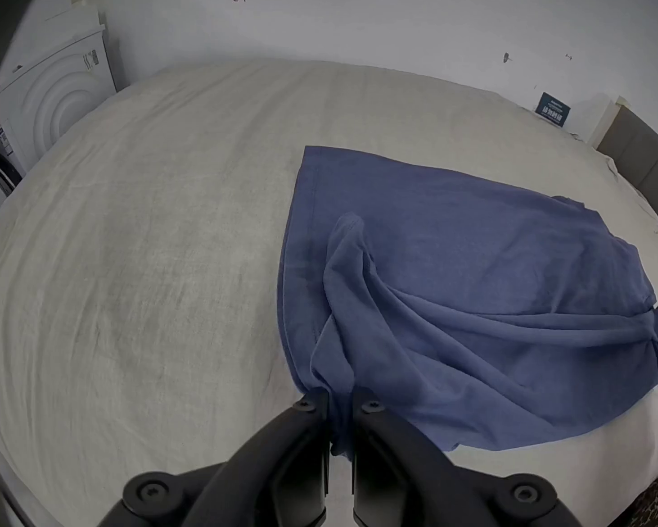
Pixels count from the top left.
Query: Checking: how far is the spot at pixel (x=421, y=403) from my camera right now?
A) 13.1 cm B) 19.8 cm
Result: A
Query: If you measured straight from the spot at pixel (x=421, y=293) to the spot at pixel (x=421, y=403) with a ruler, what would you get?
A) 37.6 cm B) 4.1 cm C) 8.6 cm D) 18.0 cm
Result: C
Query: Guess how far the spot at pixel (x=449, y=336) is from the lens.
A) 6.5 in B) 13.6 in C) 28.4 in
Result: A
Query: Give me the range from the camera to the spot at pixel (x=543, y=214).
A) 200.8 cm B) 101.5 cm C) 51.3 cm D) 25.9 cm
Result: D
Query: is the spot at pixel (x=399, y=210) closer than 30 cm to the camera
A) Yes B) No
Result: A
